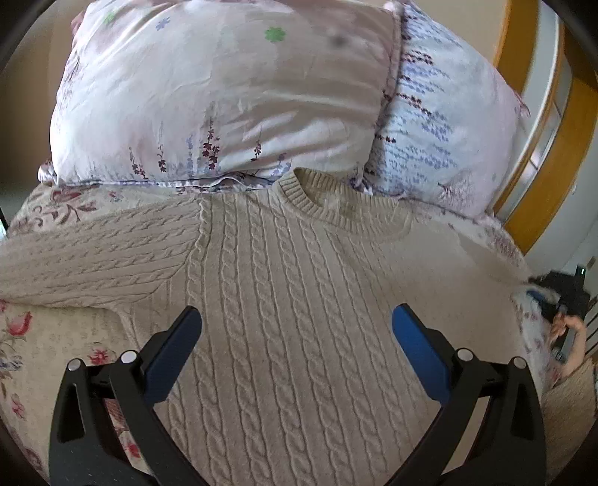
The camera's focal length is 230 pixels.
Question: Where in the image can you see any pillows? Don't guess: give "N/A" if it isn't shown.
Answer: (224, 105)

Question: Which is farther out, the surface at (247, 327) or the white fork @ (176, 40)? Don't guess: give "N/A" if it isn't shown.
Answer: N/A

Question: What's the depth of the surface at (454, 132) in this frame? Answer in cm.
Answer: Looks like 30.2 cm.

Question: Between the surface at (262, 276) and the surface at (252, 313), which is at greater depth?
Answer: The more distant is the surface at (262, 276).

